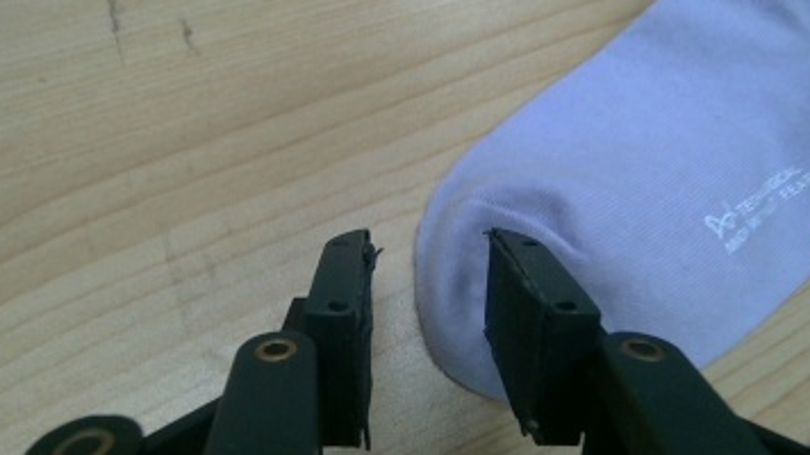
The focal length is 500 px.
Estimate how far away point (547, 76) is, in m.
0.149
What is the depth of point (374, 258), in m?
0.124
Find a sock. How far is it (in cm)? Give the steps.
Position in the image: (676, 167)
Endpoints: (573, 72), (766, 314)
Size in pixels = √((766 - 573)² + (314 - 72)²) = 310 px
Physical size ≈ 8.3 cm
Distance from the camera = focal length × physical size / size in pixels = 500 × 8.3 / 310 = 13.4 cm
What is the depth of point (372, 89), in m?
0.147
